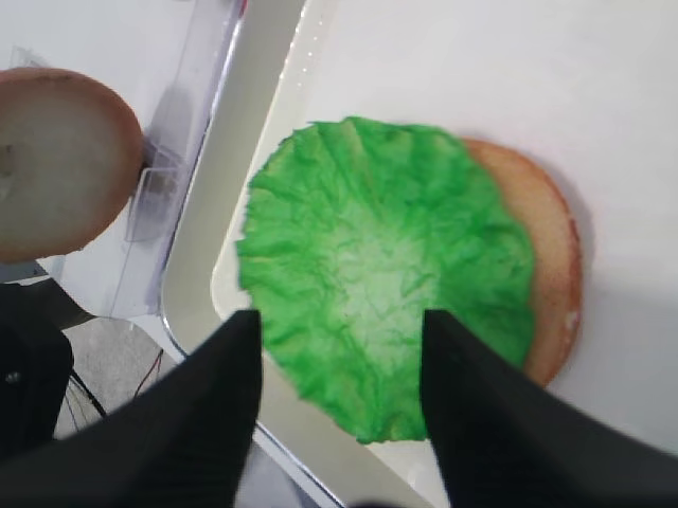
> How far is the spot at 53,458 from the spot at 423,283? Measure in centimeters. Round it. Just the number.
13
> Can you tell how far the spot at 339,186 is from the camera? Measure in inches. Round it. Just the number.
8
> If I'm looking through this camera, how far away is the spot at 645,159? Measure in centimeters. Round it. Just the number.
16
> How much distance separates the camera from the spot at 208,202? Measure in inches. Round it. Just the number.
10
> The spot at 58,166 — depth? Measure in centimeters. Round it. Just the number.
24
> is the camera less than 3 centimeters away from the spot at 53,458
no
